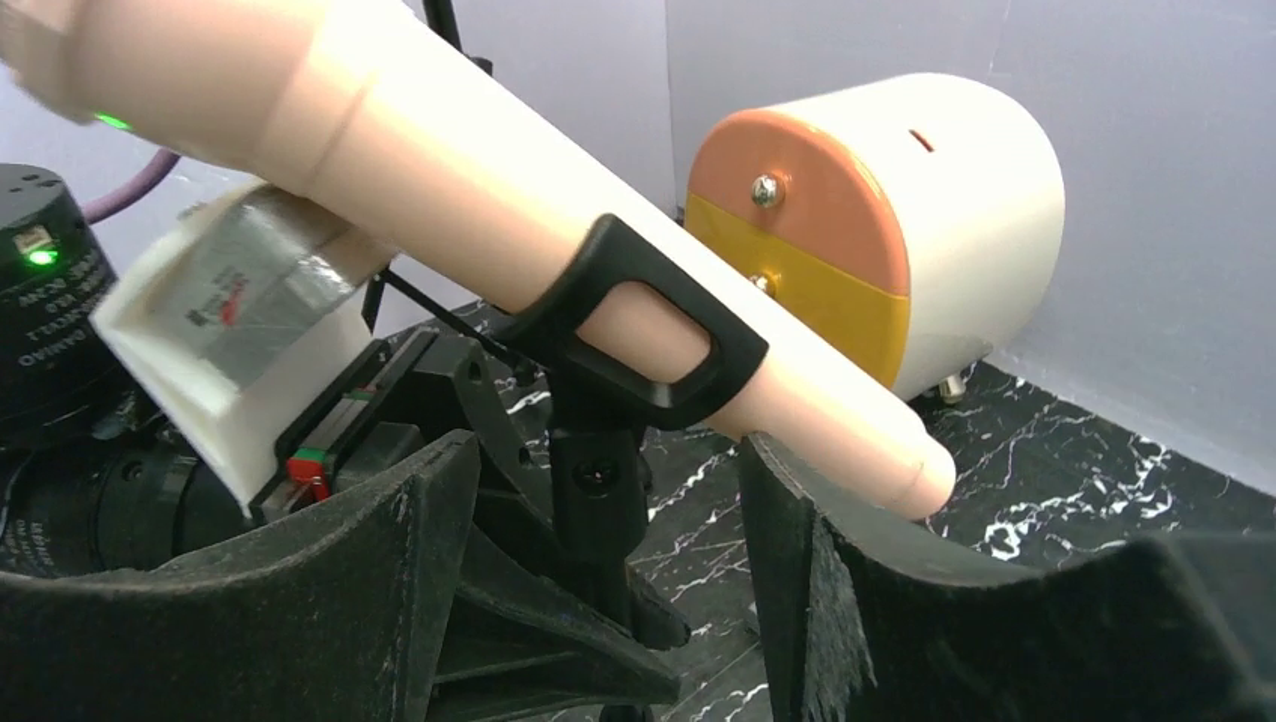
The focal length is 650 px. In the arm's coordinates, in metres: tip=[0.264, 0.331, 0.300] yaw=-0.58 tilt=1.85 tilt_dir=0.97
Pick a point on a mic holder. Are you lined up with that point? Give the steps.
Mic holder: pixel (608, 402)
Going straight down, the gripper lands at: (604, 444)
Offset right in the image ≈ 0.003 m
Offset up in the image ≈ -0.004 m
Image right, in the arm's axes = (cos(yaw), sin(yaw)) = (cos(-0.58), sin(-0.58)) = (0.836, -0.548)
Image up, in the arm's axes = (-sin(yaw), cos(yaw)) = (0.548, 0.836)
Move = offset right × image right + offset up × image up = 0.003 × (0.836, -0.548) + (-0.004) × (0.548, 0.836) = (0.000, -0.005) m
Target = tip + move = (0.264, 0.331) + (0.000, -0.005) = (0.264, 0.326) m
Distance to move = √(0.000² + (-0.005)²) = 0.005 m
Lined up (within 0.02 m)? 0.005 < 0.02, so yes
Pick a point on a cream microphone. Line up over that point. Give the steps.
Cream microphone: pixel (312, 94)
Going straight down, the gripper lands at: (604, 444)
Offset right in the image ≈ -0.032 m
Offset up in the image ≈ -0.015 m, ignoring height (the point only appears above the landing spot because of the viewpoint)
Image right, in the arm's axes = (cos(yaw), sin(yaw)) = (cos(-0.58), sin(-0.58)) = (0.836, -0.548)
Image up, in the arm's axes = (-sin(yaw), cos(yaw)) = (0.548, 0.836)
Move = offset right × image right + offset up × image up = -0.032 × (0.836, -0.548) + (-0.015) × (0.548, 0.836) = (-0.035, 0.005) m
Target = tip + move = (0.264, 0.331) + (-0.035, 0.005) = (0.229, 0.336) m
Distance to move = √((-0.035)² + 0.005²) = 0.035 m
Already lined up (within 0.02 m)? 0.035 ≥ 0.02, so no
